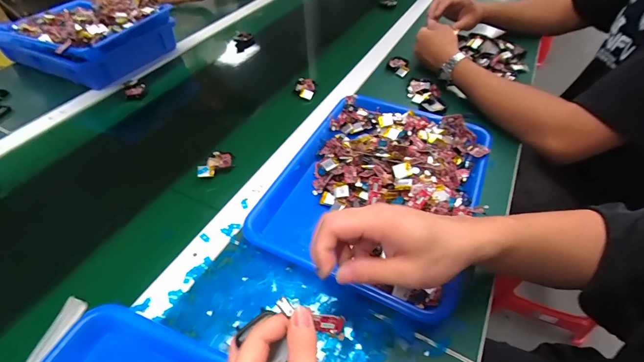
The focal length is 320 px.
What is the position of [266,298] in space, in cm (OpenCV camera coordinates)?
(-6.1, 12.9, 35.3)

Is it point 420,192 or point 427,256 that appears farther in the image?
point 420,192

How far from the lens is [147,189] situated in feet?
4.531

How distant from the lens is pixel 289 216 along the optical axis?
1.372 ft

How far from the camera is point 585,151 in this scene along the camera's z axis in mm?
464

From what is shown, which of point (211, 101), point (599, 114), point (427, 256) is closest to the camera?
point (427, 256)

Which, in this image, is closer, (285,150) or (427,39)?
(285,150)

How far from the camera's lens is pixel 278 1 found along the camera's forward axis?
3.922ft

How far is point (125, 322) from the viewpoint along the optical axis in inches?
12.23

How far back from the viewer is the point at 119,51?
0.618m

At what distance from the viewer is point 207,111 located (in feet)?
4.478

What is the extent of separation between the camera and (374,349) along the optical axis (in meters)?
0.321

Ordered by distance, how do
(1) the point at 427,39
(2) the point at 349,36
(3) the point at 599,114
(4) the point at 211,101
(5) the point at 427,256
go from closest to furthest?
(5) the point at 427,256 → (3) the point at 599,114 → (1) the point at 427,39 → (2) the point at 349,36 → (4) the point at 211,101

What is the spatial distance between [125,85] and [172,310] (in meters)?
0.502

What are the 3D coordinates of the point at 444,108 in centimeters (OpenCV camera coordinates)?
(21.9, -13.0, 57.8)

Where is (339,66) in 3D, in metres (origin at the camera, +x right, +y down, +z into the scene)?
(0.069, -0.452, 1.278)

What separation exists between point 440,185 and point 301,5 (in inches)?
40.96

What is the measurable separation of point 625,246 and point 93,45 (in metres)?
0.790

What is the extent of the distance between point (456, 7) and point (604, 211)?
0.492 meters

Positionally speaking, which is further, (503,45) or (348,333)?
(503,45)

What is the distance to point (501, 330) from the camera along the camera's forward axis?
0.992 m

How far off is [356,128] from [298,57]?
0.937m

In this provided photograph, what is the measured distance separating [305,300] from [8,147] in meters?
0.572
